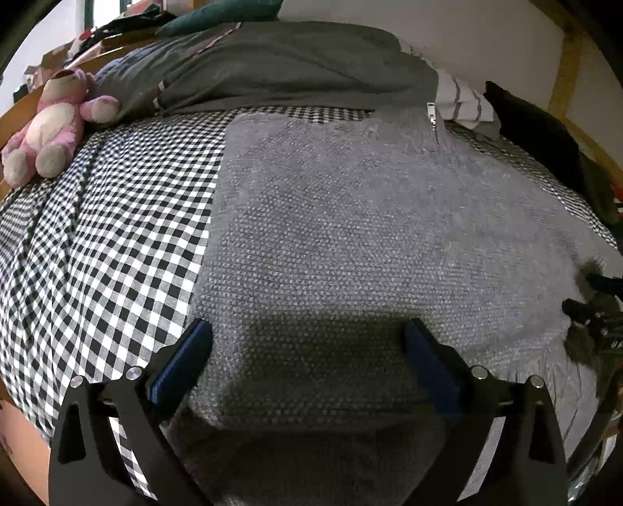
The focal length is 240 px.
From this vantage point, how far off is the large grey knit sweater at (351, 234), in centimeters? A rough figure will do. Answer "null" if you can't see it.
Somewhere near 15 cm.
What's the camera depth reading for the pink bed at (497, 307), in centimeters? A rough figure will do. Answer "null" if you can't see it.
null
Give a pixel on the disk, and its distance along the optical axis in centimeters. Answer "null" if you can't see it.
null
